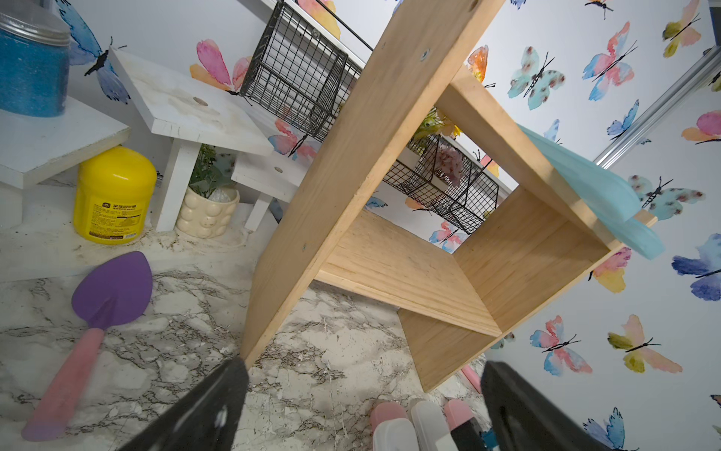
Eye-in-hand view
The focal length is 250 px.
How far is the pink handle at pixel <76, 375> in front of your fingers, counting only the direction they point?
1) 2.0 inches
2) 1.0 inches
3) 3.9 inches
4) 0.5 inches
3
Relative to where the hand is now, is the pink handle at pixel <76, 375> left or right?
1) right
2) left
2
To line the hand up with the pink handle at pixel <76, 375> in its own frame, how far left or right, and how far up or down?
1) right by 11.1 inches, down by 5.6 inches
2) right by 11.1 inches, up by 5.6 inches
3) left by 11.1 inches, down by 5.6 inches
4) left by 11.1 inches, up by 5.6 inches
3
